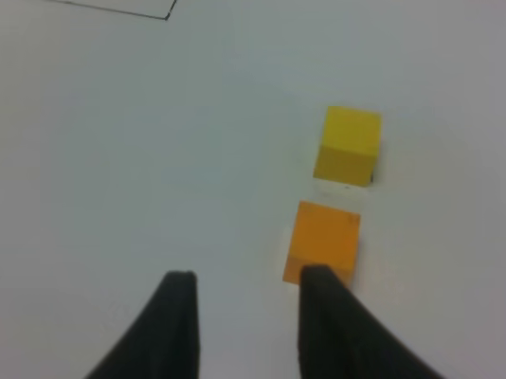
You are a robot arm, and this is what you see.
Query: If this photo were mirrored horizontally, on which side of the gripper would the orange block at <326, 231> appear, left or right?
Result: Left
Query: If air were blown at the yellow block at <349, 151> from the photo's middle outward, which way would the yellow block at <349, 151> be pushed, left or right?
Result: Right
